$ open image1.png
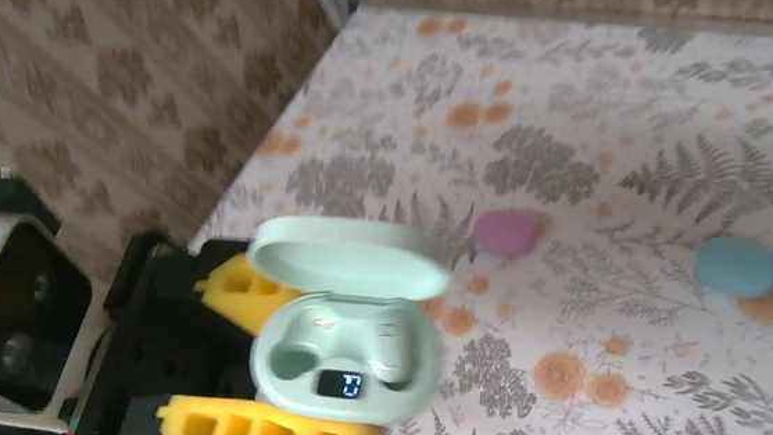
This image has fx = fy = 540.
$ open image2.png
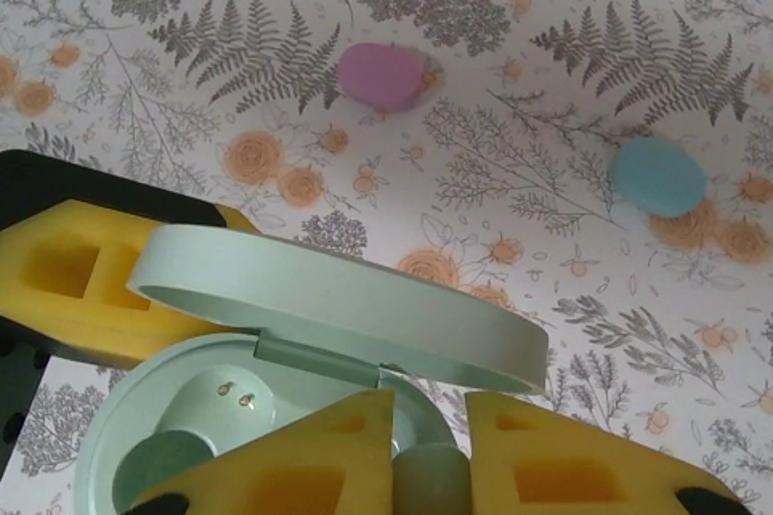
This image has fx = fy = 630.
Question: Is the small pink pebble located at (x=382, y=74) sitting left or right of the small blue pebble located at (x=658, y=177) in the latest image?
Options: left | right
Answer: left

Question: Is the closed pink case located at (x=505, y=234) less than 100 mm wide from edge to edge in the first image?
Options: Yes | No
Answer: Yes

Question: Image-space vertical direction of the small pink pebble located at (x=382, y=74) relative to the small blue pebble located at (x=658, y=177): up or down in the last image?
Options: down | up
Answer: up

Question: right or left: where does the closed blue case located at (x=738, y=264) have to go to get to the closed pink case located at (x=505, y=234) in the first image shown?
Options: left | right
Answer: left

